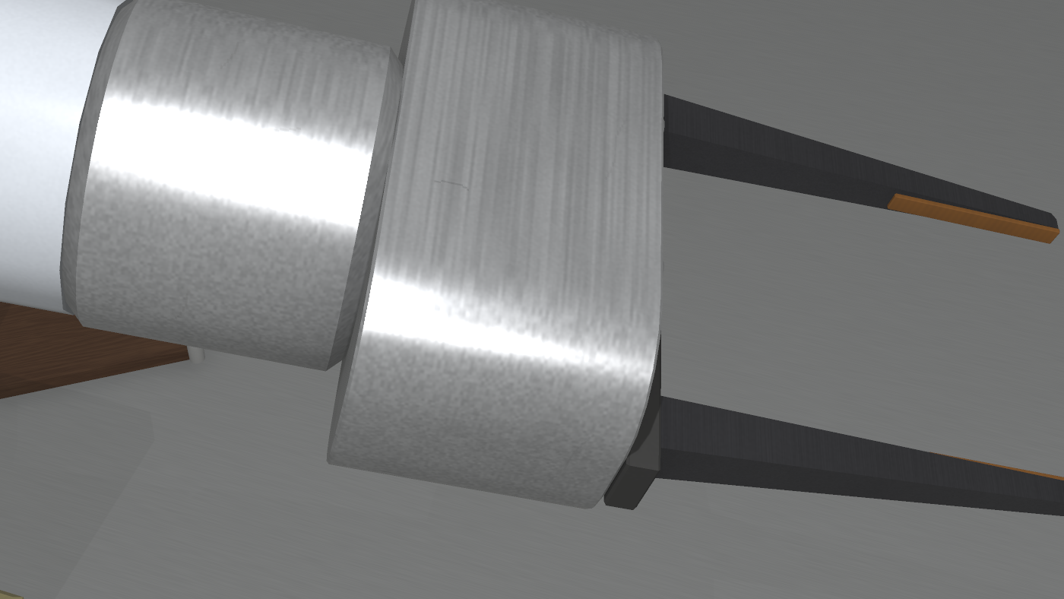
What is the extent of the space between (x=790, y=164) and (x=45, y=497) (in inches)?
52.99

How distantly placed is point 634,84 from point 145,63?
0.287 feet

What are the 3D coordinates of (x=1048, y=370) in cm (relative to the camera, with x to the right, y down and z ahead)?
(61.2, 8.4, 165.9)

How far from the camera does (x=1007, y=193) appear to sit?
1876mm

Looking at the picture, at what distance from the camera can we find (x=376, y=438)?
0.767 feet

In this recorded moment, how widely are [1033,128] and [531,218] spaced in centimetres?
189.0

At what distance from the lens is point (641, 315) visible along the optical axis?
9.01 inches

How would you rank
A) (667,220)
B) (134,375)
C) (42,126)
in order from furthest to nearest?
1. (667,220)
2. (134,375)
3. (42,126)

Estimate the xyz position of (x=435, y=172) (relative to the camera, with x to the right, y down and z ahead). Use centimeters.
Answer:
(-1.6, -2.1, 23.5)

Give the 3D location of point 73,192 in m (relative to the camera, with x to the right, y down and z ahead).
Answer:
(-0.074, -0.017, 0.227)

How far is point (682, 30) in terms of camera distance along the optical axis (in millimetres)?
2107

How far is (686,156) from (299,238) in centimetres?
9.5

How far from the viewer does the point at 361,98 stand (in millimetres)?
235

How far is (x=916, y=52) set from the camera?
2.088 meters

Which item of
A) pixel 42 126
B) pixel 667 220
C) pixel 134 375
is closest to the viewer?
pixel 42 126

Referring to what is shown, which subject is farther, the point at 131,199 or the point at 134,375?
the point at 134,375

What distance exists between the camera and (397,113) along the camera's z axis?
0.792 feet

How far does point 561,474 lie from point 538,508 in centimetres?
127.3

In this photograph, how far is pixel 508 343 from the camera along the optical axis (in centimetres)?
22.3

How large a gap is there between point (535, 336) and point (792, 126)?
5.869 ft

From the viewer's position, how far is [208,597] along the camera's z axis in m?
1.410

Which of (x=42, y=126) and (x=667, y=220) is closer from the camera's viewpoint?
(x=42, y=126)
